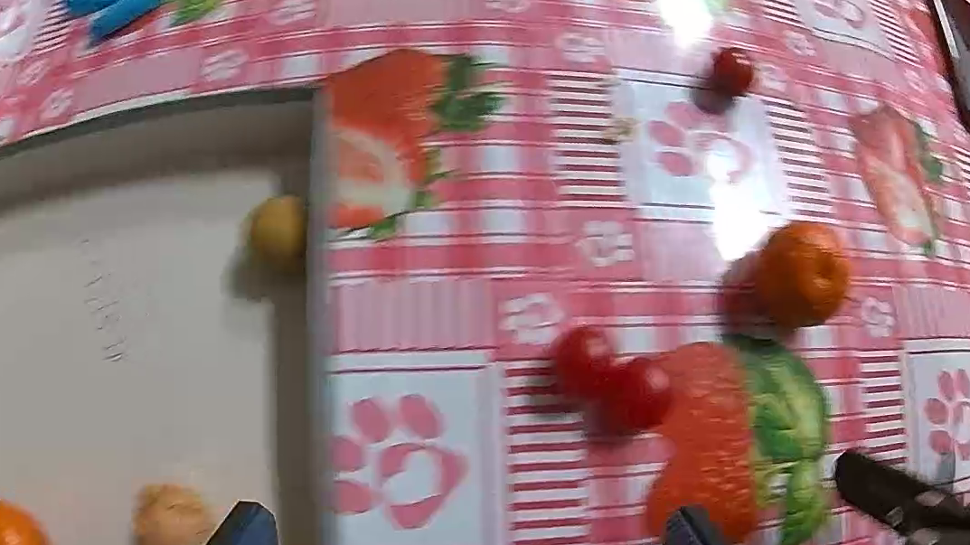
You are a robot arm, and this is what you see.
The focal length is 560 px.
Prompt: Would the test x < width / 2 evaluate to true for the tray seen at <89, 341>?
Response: yes

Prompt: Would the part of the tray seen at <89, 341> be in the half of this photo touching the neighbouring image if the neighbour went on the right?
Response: no

